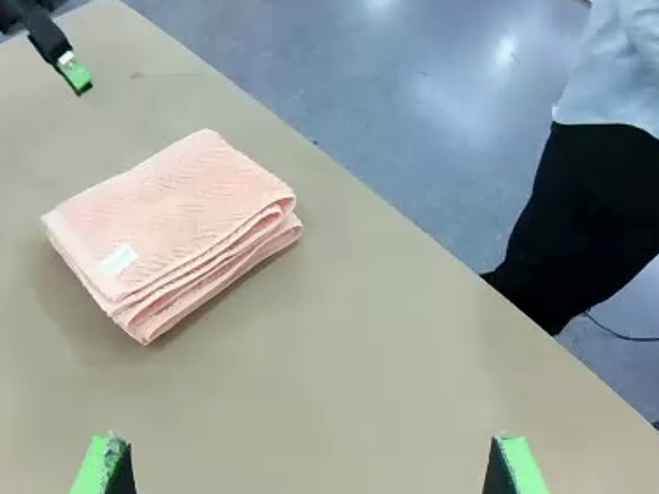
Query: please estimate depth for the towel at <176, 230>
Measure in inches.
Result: I'd estimate 26.6 inches.
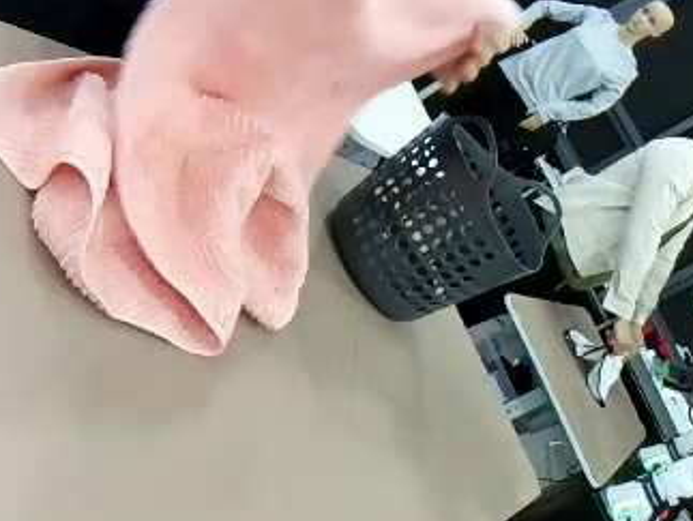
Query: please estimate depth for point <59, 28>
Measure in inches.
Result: I'd estimate 30.5 inches.
